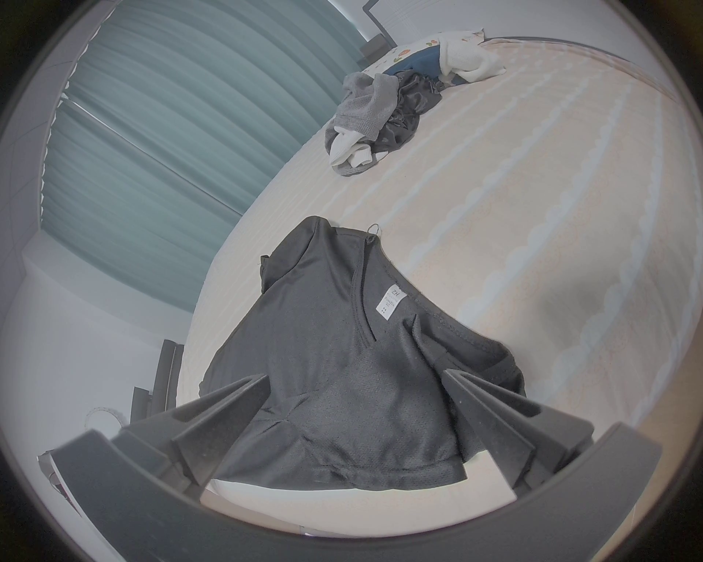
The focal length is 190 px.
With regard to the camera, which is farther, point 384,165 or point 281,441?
point 384,165

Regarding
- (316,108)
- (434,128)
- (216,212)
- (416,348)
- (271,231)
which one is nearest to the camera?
(416,348)

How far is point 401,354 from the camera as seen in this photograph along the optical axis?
0.450 ft

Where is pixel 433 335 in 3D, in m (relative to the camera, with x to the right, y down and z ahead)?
(0.064, 0.042, 0.136)

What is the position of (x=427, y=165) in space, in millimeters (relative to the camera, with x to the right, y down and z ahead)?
(107, -160, 228)

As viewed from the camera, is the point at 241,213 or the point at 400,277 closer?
the point at 400,277

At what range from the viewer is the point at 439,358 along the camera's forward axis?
121 millimetres

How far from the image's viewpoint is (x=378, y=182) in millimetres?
282

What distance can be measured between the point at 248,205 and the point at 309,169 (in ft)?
3.770

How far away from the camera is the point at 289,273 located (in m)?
0.314

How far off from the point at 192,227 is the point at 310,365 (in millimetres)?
1883

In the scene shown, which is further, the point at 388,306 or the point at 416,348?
the point at 388,306

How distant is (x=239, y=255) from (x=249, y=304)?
0.362 m

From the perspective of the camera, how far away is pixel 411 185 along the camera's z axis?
0.231 metres

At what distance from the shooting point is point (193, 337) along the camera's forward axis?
0.739 meters

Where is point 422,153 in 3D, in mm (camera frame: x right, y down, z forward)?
(110, -194, 245)

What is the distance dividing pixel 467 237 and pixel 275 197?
756 millimetres

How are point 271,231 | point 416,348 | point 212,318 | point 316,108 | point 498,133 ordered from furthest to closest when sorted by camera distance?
1. point 316,108
2. point 212,318
3. point 271,231
4. point 498,133
5. point 416,348

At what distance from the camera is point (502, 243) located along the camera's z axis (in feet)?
0.432

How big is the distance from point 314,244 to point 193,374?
0.723 meters

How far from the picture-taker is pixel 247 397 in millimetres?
70

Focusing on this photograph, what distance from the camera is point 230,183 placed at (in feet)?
4.088

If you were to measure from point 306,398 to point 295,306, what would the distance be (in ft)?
0.443
